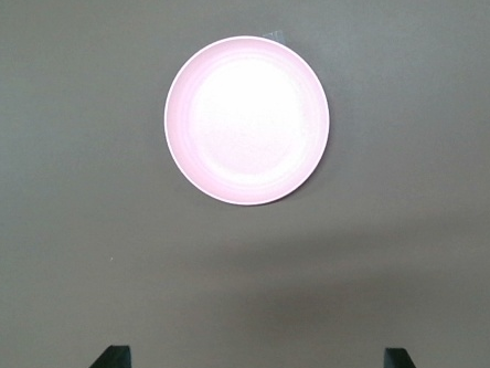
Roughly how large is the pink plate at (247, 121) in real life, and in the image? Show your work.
Physical size ≈ 19.8 cm
Edge pixels: (246, 37), (246, 204)
Size in the image = 204 - 37 = 167 px
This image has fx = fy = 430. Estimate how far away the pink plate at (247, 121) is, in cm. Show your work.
Depth = focal length × physical size / size in the image = 430 × 19.8 / 167 = 51.0 cm
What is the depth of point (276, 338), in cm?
56.1
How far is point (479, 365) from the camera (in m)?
0.54
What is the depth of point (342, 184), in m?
0.53
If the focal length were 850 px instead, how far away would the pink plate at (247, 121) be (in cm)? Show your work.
Depth = focal length × physical size / size in the image = 850 × 19.8 / 167 = 100.8 cm
